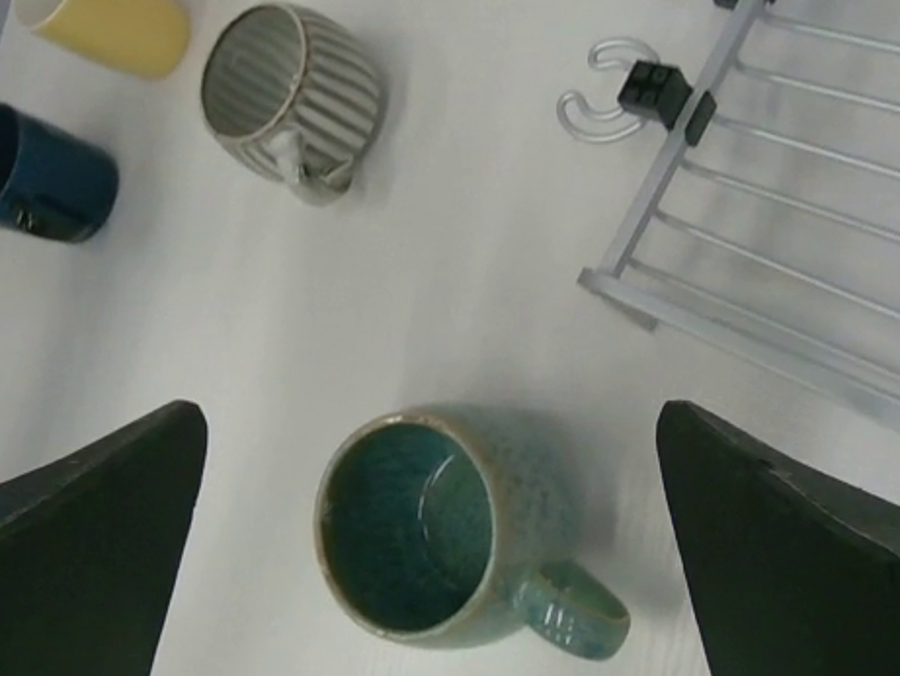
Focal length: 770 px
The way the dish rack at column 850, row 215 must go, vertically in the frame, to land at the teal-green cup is down.
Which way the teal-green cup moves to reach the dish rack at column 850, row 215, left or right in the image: right.
